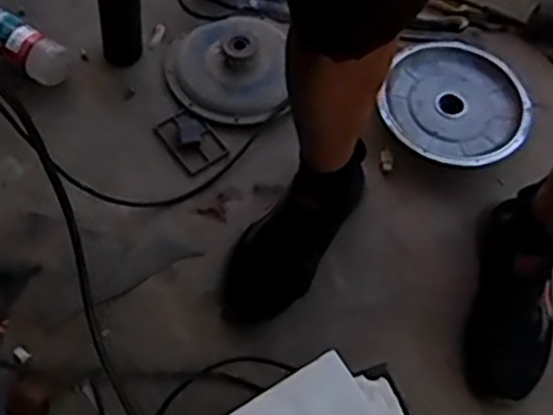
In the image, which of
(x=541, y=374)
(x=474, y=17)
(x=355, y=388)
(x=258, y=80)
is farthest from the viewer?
(x=474, y=17)

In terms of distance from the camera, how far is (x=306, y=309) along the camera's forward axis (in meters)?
0.920

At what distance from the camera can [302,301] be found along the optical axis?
0.927 metres

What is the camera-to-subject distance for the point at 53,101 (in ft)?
3.344

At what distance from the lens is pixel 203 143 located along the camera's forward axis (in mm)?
1009

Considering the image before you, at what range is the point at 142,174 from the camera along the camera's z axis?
997 mm

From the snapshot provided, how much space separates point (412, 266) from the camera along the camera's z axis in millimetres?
948

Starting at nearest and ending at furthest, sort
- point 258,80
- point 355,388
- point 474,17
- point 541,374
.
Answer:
point 355,388 < point 541,374 < point 258,80 < point 474,17

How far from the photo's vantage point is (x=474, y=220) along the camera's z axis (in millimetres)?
997

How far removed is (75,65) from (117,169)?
17.6 centimetres

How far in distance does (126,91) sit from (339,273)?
0.402m

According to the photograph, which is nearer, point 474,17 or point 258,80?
point 258,80

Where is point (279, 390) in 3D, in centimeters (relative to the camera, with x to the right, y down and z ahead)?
(0.2, 17.6, 71.1)

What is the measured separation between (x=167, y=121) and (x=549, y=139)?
551mm

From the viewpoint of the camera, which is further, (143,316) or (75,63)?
(75,63)

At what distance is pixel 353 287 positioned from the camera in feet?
3.075

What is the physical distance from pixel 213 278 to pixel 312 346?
0.482 feet

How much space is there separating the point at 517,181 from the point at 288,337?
0.405m

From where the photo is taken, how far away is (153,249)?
93.4 cm

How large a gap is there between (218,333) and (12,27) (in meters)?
0.519

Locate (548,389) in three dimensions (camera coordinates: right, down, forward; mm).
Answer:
(318, 214, 904)

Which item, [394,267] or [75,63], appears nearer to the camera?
[394,267]

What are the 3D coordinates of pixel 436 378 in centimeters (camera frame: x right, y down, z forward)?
(18.5, 20.0, 88.0)
